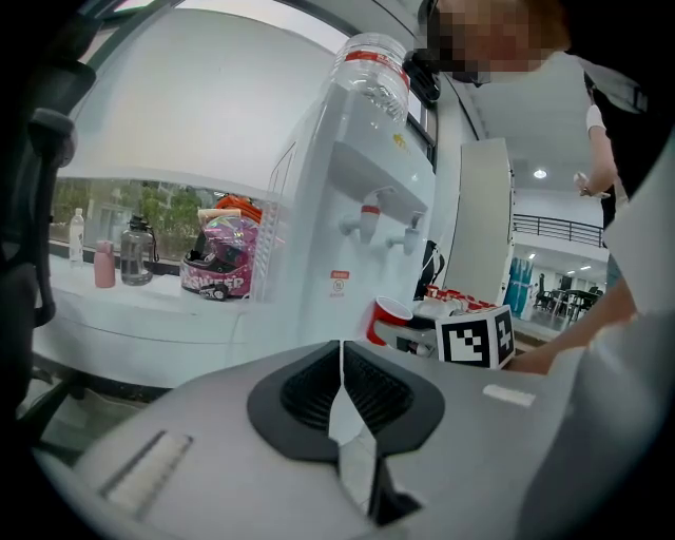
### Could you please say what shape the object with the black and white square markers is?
It is shaped like a cube.

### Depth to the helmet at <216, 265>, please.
About 389 mm

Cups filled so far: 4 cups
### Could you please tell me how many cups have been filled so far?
4 cups

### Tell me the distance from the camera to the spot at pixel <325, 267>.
About 227 mm

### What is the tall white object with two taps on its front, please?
It is a water dispenser.

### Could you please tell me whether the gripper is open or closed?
The gripper appears to be closed, with its two jaws meeting in the middle.

